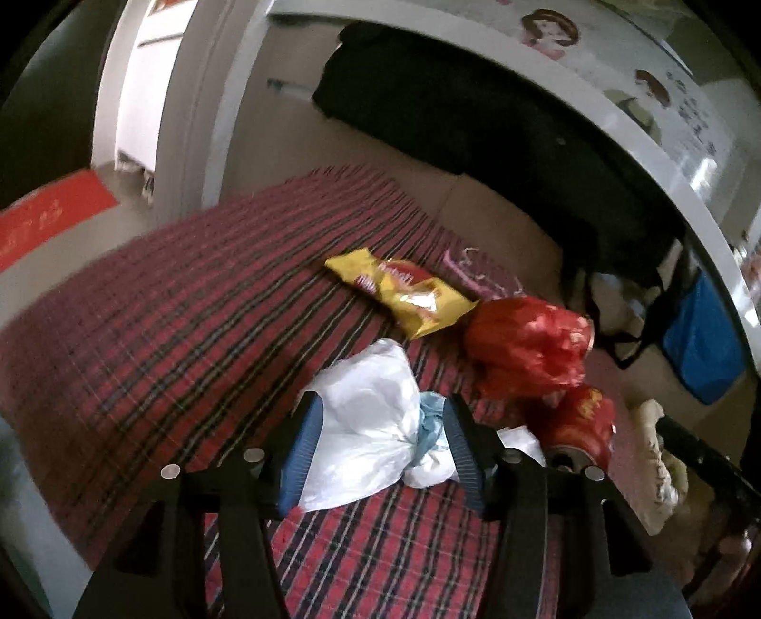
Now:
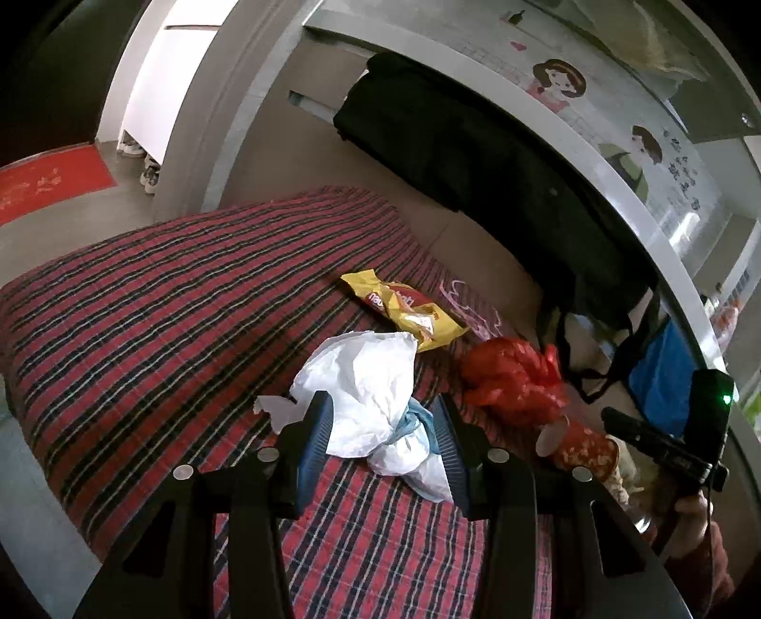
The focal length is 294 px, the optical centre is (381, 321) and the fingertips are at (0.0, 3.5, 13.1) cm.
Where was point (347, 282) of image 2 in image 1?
[332, 267]
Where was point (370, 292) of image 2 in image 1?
[359, 275]
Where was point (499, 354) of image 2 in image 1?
[512, 331]
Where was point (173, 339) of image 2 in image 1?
[145, 357]
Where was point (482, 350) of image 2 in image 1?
[494, 328]
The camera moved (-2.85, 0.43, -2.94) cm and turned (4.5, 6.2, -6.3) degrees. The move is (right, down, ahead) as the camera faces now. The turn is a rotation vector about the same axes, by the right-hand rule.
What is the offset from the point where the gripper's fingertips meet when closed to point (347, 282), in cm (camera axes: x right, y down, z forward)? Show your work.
Match in image 1: (332, 267)
Lens distortion: small
Without the rotation = (332, 267) rotated by (-4.5, -6.2, 6.3) degrees = (305, 283)
Disparity in x = 305 - 347 = -42 px
Pixels from centre = 305 - 381 = -76 px
Depth = (focal length · move right - pixels from centre · move ahead) / disparity = (294 · (-2.85) - (-76) · (-2.94)) / (-42) = (-837.9 - 223.44) / (-42) = -1061.34 / (-42) = 25.3 cm
Right of the camera = (x - centre x) · depth / focal length = (347 - 381) · 25.3 / 294 = -2.9 cm
Down from the camera = (y - centre y) · depth / focal length = (282 - 321) · 25.3 / 294 = -3.4 cm
Offset = (right, down, depth) - fingertips = (-2.9, -3.4, 25.3) - (0.0, 3.5, 13.1) = (-2.9, -6.9, 12.2) cm
Between the fingers? no
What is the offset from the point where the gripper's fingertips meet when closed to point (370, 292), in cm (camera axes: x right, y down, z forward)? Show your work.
Match in image 1: (359, 275)
Lens distortion: small
Without the rotation = (359, 275) rotated by (-4.5, -6.2, 6.3) degrees = (331, 294)
Disparity in x = 331 - 370 = -39 px
Pixels from centre = 331 - 381 = -50 px
Depth = (focal length · move right - pixels from centre · move ahead) / disparity = (294 · (-2.85) - (-50) · (-2.94)) / (-39) = (-837.9 - 147) / (-39) = -984.9 / (-39) = 25.3 cm
Right of the camera = (x - centre x) · depth / focal length = (370 - 381) · 25.3 / 294 = -0.9 cm
Down from the camera = (y - centre y) · depth / focal length = (292 - 321) · 25.3 / 294 = -2.5 cm
Offset = (right, down, depth) - fingertips = (-0.9, -2.5, 25.3) - (0.0, 3.5, 13.1) = (-0.9, -6.0, 12.2) cm
Between the fingers? no
